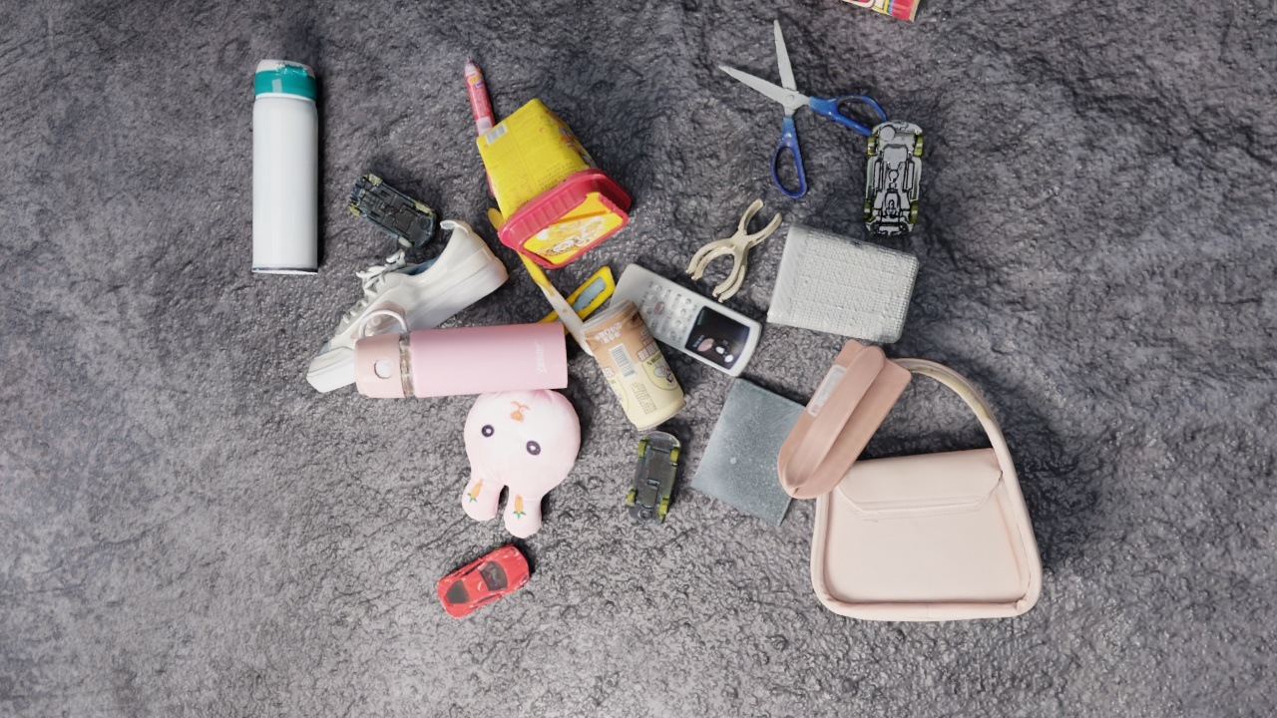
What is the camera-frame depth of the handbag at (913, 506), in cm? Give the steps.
Opposite edges: (924, 358), (924, 621)
Physical size parallel to the image plane ≈ 23.6 cm
Size in the image = 621 - 358 = 263 px
Focal length ≈ 920 px
Distance = focal length * physical size / size in the image = 920 * 23.6 / 263 = 82.6 cm
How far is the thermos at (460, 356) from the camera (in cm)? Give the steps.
Opposite edges: (354, 368), (566, 354)
Physical size parallel to the image plane ≈ 20.5 cm
Size in the image = sqrt((566 - 354)^2 + (368 - 354)^2) = 212 px
Distance = focal length * physical size / size in the image = 920 * 20.5 / 212 = 89.0 cm
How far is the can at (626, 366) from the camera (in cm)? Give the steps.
Opposite edges: (603, 310), (665, 422)
Physical size parallel to the image plane ≈ 12.2 cm
Size in the image = sqrt((665 - 603)^2 + (422 - 310)^2) = 128 px
Distance = focal length * physical size / size in the image = 920 * 12.2 / 128 = 87.7 cm
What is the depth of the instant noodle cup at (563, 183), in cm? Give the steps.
Opposite edges: (499, 122), (588, 250)
Physical size parallel to the image plane ≈ 15.0 cm
Size in the image = sqrt((588 - 499)^2 + (250 - 122)^2) = 156 px
Distance = focal length * physical size / size in the image = 920 * 15.0 / 156 = 88.5 cm
